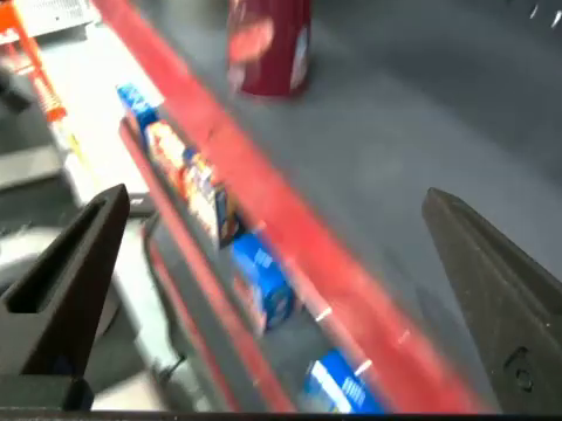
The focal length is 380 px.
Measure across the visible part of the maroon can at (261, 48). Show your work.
True span ≈ 5.8 cm
Edges: (227, 48), (308, 48)
Span in pixels = 308 - 227 = 81 px
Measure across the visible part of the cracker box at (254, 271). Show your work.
True span ≈ 14.2 cm
Edges: (237, 237), (280, 323)
Span in pixels = √((280 - 237)² + (323 - 237)²) = 96 px
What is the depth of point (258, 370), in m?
0.562
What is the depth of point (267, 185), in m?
0.255
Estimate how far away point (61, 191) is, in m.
0.428
